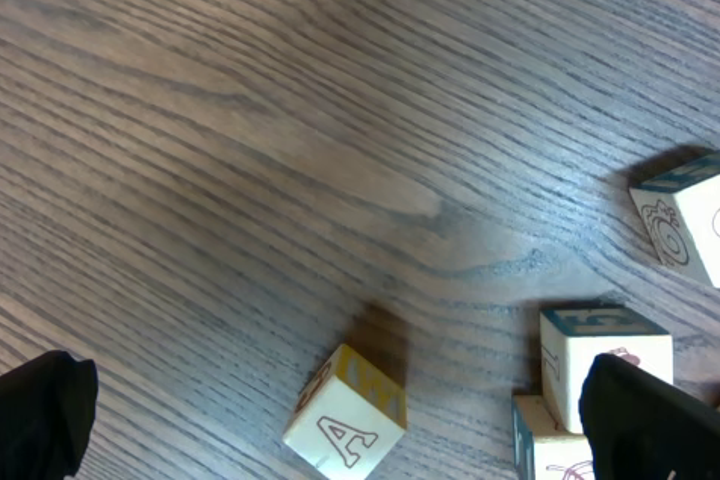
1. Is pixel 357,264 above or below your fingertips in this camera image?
In the camera image, pixel 357,264 is above the fingertips.
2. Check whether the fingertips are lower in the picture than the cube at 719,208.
Yes.
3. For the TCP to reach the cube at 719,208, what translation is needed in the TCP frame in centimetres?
It needs 11.3 centimeters right, 1.2 centimeters up and 5.2 centimeters forward.
